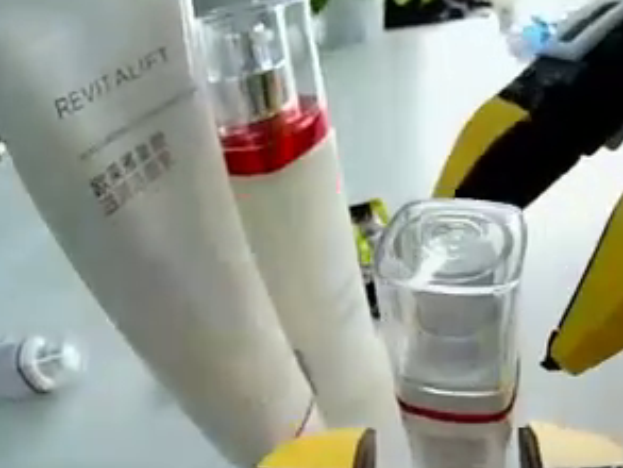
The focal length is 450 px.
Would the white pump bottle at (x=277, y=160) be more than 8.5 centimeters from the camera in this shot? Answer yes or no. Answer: Yes
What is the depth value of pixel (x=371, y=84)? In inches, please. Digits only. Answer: 24.0
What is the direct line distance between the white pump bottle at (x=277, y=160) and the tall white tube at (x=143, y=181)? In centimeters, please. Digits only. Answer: 4.5
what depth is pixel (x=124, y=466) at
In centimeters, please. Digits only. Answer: 18.8
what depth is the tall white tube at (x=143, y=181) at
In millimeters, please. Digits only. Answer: 93
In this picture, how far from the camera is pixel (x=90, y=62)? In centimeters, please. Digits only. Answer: 8.0
